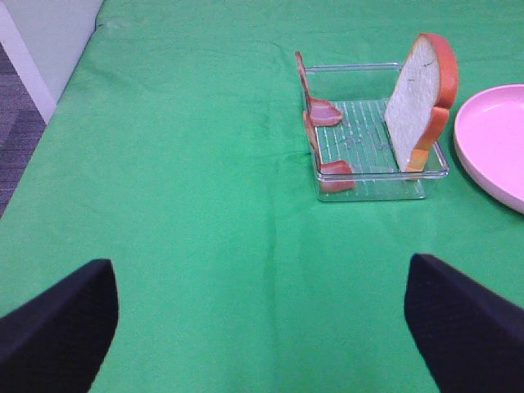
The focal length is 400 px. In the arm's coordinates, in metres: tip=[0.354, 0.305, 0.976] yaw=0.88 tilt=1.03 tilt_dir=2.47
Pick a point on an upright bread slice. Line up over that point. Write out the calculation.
Upright bread slice: pixel (419, 98)
Spot straight below the gripper: below the image
Gap right in the image ≈ 0.163 m
Gap up in the image ≈ 0.272 m
Image right, in the arm's axes = (cos(yaw), sin(yaw)) = (cos(0.88), sin(0.88)) = (0.637, 0.771)
Image up, in the arm's axes = (-sin(yaw), cos(yaw)) = (-0.771, 0.637)
Move = gap right × image right + gap up × image up = 0.163 × (0.637, 0.771) + 0.272 × (-0.771, 0.637) = (-0.106, 0.299) m
Goal = tip + move = (0.354, 0.305) + (-0.106, 0.299) = (0.248, 0.604) m
Length of the move = √((-0.106)² + 0.299²) = 0.317 m
Lined up to begin with (within 0.02 m)? 0.317 ≥ 0.02, so no
